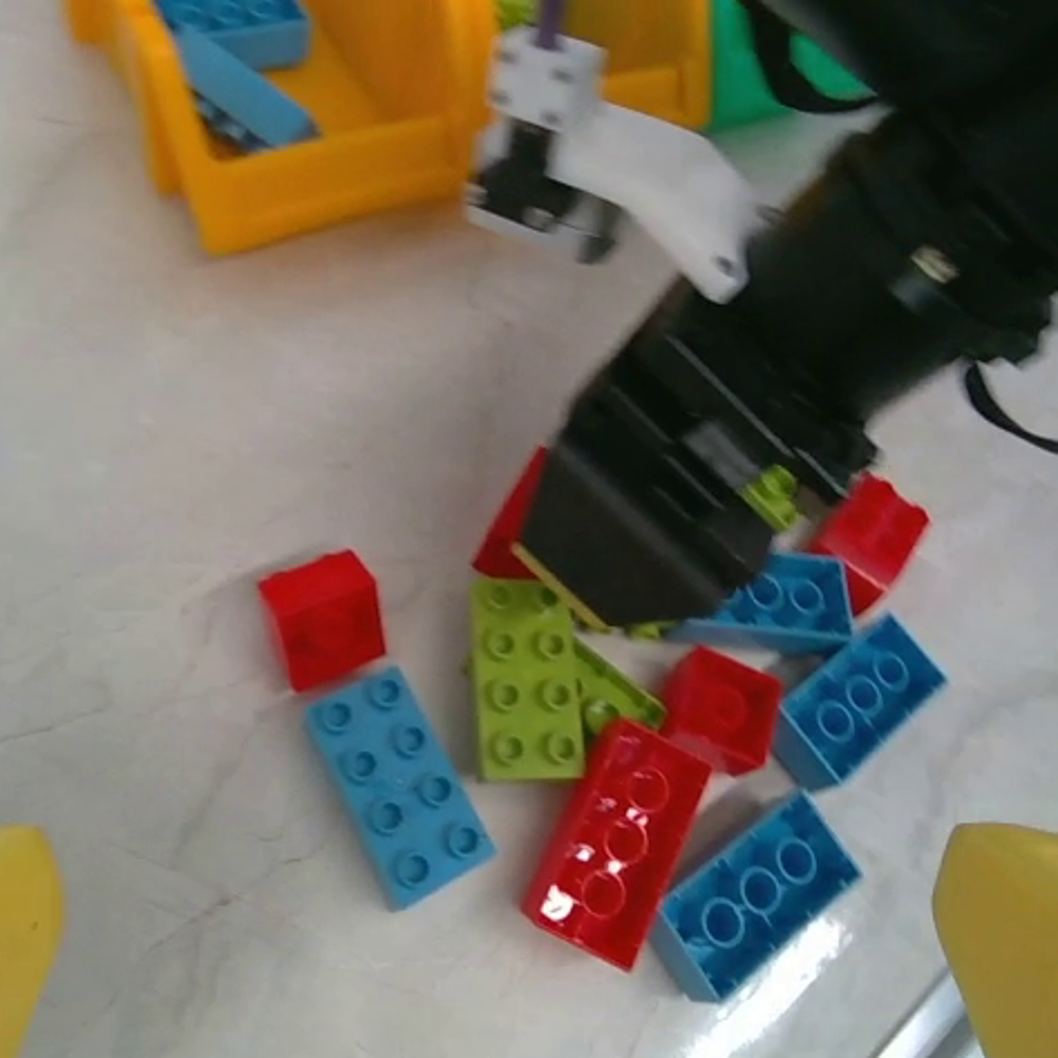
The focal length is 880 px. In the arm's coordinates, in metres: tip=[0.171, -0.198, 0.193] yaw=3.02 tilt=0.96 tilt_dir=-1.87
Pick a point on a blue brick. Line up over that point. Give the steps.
Blue brick: pixel (405, 804)
Spot straight below the gripper: (341, 955)
Gap right in the image ≈ 0.014 m
Gap up in the image ≈ 0.038 m
Image right, in the arm's axes = (cos(yaw), sin(yaw)) = (cos(3.02), sin(3.02)) = (-0.993, 0.121)
Image up, in the arm's axes = (-sin(yaw), cos(yaw)) = (-0.121, -0.993)
Move = gap right × image right + gap up × image up = 0.014 × (-0.993, 0.121) + 0.038 × (-0.121, -0.993) = (-0.018, -0.036) m
Target = tip + move = (0.171, -0.198) + (-0.018, -0.036) = (0.153, -0.234) m
Distance to move = √((-0.018)² + (-0.036)²) = 0.040 m
Lined up already (within 0.02 m)? 0.040 ≥ 0.02, so no
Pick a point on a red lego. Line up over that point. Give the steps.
Red lego: pixel (605, 871)
Spot straight below the gripper: (341, 955)
Gap right in the image ≈ 0.070 m
Gap up in the image ≈ 0.021 m
Image right, in the arm's axes = (cos(yaw), sin(yaw)) = (cos(3.02), sin(3.02)) = (-0.993, 0.121)
Image up, in the arm's axes = (-sin(yaw), cos(yaw)) = (-0.121, -0.993)
Move = gap right × image right + gap up × image up = 0.070 × (-0.993, 0.121) + 0.021 × (-0.121, -0.993) = (-0.072, -0.012) m
Target = tip + move = (0.171, -0.198) + (-0.072, -0.012) = (0.099, -0.210) m
Distance to move = √((-0.072)² + (-0.012)²) = 0.073 m
Lined up already (within 0.02 m)? 0.073 ≥ 0.02, so no
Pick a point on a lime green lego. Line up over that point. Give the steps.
Lime green lego: pixel (526, 665)
Spot straight below the gripper: (341, 955)
Gap right in the image ≈ 0.049 m
Gap up in the image ≈ 0.080 m
Image right, in the arm's axes = (cos(yaw), sin(yaw)) = (cos(3.02), sin(3.02)) = (-0.993, 0.121)
Image up, in the arm's axes = (-sin(yaw), cos(yaw)) = (-0.121, -0.993)
Move = gap right × image right + gap up × image up = 0.049 × (-0.993, 0.121) + 0.080 × (-0.121, -0.993) = (-0.058, -0.074) m
Target = tip + move = (0.171, -0.198) + (-0.058, -0.074) = (0.113, -0.272) m
Distance to move = √((-0.058)² + (-0.074)²) = 0.094 m
Lined up already (within 0.02 m)? 0.094 ≥ 0.02, so no
